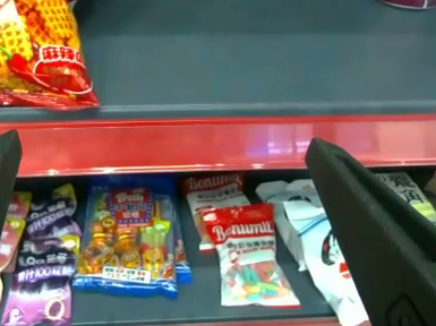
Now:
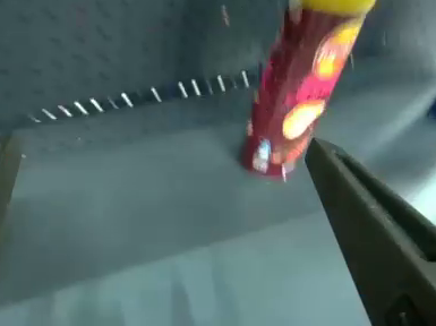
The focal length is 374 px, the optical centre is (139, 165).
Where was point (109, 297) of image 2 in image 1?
[228, 41]
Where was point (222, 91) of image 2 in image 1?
out of view
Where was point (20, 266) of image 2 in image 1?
[156, 18]
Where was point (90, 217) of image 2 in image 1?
[219, 6]
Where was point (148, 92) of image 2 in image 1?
out of view
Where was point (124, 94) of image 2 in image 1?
out of view
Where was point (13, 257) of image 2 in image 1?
[151, 14]
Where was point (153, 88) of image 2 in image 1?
out of view
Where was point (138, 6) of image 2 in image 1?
out of view
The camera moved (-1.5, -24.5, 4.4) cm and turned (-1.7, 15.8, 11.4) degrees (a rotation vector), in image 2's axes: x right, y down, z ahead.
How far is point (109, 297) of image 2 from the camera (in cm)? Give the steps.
Match in image 1: (228, 41)
Lens distortion: small
Corrected for the turn = (228, 41) rotated by (1.7, -15.8, -11.4) degrees = (97, 26)
Disparity in y = 26 − 297 = -271 px
Pixels from centre = 26 − 165 = -139 px
Depth = (focal length × move down − pixels from centre × move ahead) / disparity = (374 × (-24.5) − (-139) × 4.4) / (-271) = (-9163 − (-611.6)) / (-271) = -8551.4 / (-271) = 31.6 cm
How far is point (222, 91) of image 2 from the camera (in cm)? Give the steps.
Match in image 1: out of view, so can't triangulate
Depth by eye ≈ 47.8 cm
